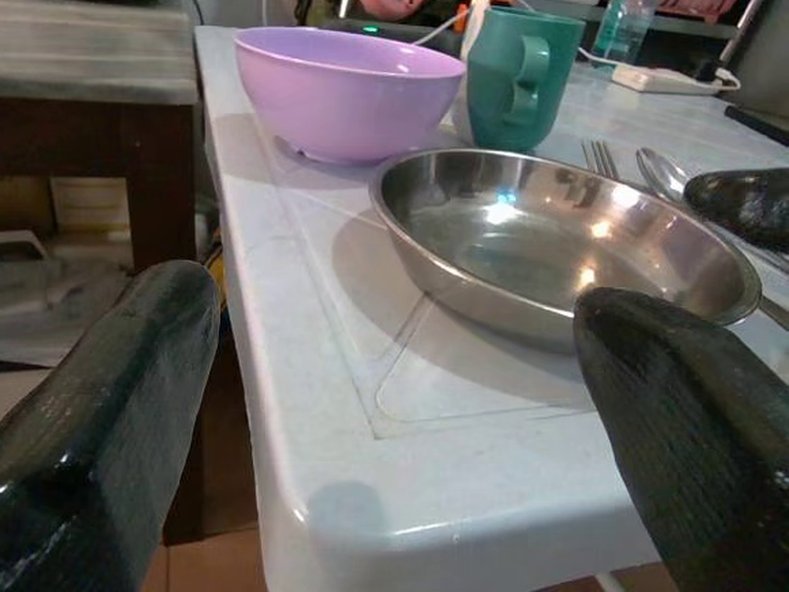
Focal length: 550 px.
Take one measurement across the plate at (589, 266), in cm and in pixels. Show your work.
Real span ≈ 13.9 cm
Edge pixels: (373, 202), (749, 314)
Apparent span = √((749 - 373)² + (314 - 202)²) = 392 px
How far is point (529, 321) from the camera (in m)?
0.18
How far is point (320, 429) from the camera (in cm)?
15.7
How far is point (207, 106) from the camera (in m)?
0.43
